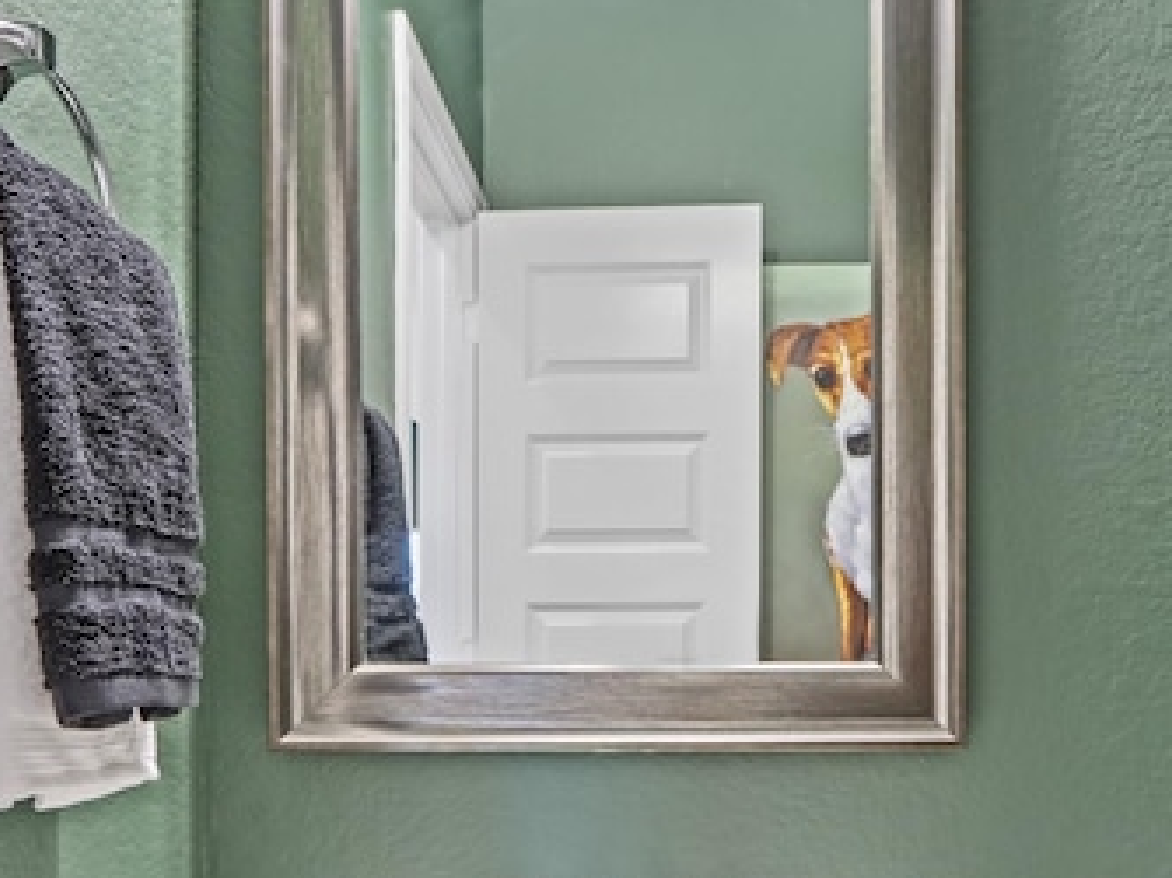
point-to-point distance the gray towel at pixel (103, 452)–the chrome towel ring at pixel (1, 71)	28 cm
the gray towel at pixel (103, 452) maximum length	34 cm
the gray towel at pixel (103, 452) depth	102 cm
